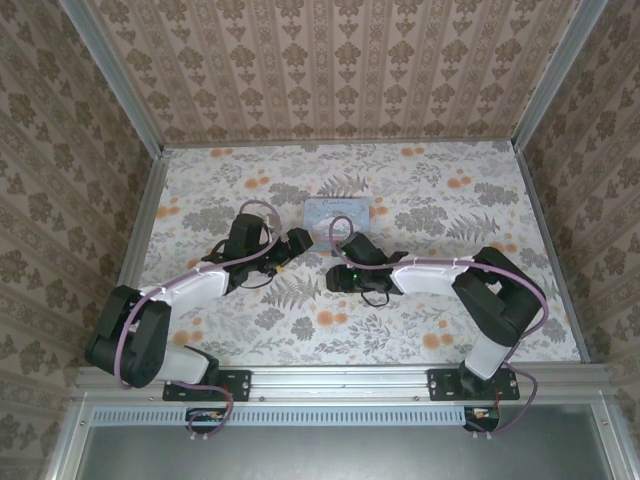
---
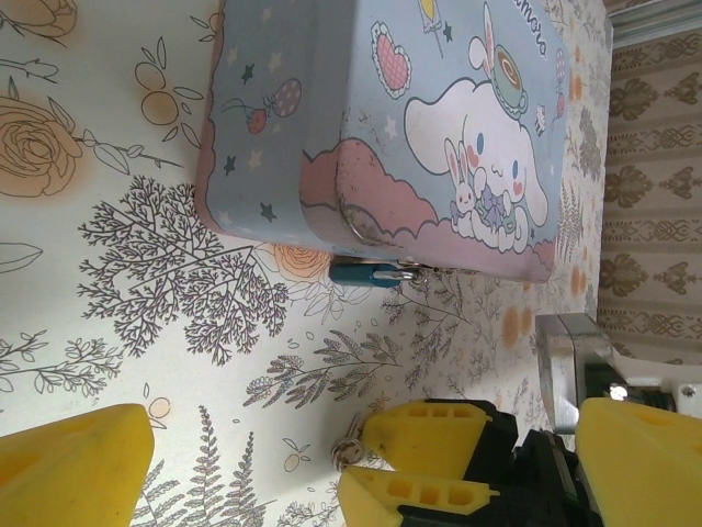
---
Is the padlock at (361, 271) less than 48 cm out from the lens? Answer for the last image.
Yes.
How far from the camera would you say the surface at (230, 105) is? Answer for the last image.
~14.3 cm.
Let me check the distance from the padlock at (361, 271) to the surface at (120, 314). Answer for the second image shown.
~9.9 cm.
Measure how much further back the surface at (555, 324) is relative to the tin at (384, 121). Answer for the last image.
~6.2 cm.
